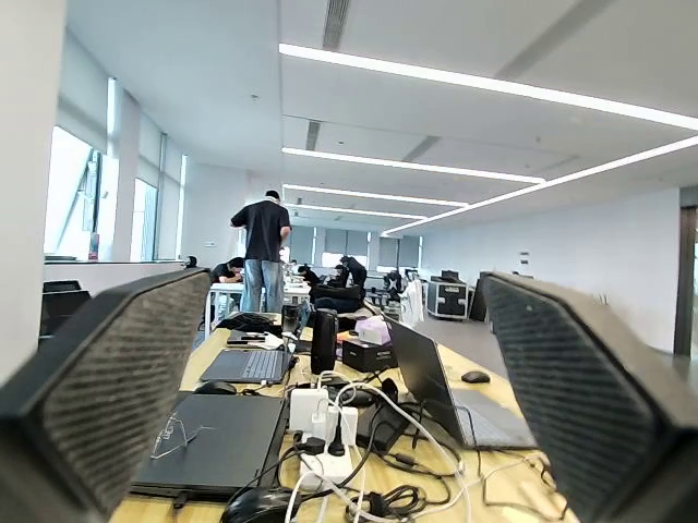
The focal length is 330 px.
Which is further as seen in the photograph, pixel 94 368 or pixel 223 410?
pixel 223 410

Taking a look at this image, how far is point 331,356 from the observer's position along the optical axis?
113.8cm

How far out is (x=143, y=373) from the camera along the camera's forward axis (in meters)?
0.065

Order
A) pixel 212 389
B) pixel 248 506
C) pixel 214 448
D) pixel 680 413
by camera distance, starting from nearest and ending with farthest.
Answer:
pixel 680 413 < pixel 248 506 < pixel 214 448 < pixel 212 389

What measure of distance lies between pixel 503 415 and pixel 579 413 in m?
0.948

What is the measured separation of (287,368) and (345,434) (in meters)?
0.524

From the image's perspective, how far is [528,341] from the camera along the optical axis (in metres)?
0.072

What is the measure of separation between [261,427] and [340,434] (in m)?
0.174

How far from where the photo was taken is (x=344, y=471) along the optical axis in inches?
22.85

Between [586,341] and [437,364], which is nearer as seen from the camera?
[586,341]

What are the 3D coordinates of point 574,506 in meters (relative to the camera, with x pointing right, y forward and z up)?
(0.043, 0.063, -0.045)

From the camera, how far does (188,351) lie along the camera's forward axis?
3.25 inches

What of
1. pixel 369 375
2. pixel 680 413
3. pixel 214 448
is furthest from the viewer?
pixel 369 375

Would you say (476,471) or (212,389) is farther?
(212,389)

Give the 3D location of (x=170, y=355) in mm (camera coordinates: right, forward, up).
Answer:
(-39, 74, -19)

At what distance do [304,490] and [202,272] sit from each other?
0.573 meters

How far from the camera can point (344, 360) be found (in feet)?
4.162

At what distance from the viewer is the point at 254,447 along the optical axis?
24.46 inches

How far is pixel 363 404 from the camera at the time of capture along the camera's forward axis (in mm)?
857

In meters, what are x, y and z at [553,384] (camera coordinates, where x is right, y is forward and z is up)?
(0.041, 0.065, -0.023)

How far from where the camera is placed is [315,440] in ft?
2.085

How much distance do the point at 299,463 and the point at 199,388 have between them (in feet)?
1.355

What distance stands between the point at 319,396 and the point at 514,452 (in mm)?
426
